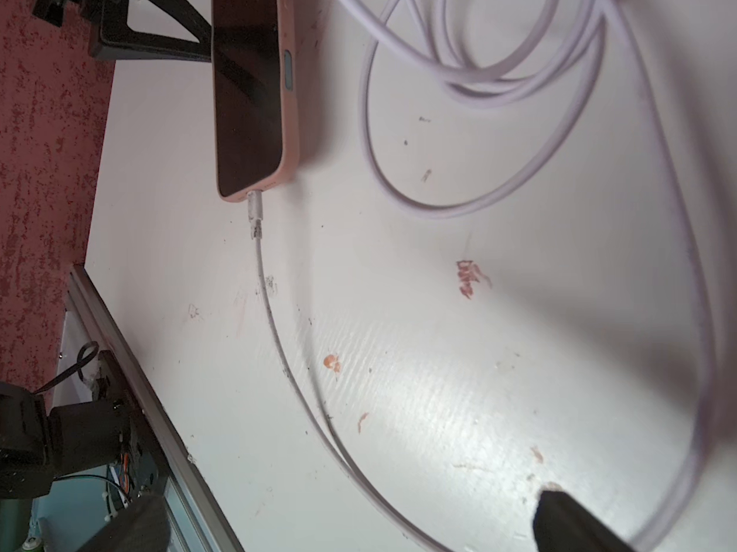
Query: Along the line the hand is pointing, how far ahead of the fingertips does the phone at pixel x=253, y=10 lie?
[A] 212 mm
[B] 434 mm
[C] 888 mm
[D] 103 mm
Result: A
Query: Please state the horizontal and vertical adjustment that aligns the gripper's axis with the phone at pixel x=253, y=10.
[A] right: 56 mm, then down: 123 mm
[B] left: 56 mm, then up: 123 mm
[C] right: 56 mm, then up: 123 mm
[D] left: 56 mm, then down: 123 mm
Result: B
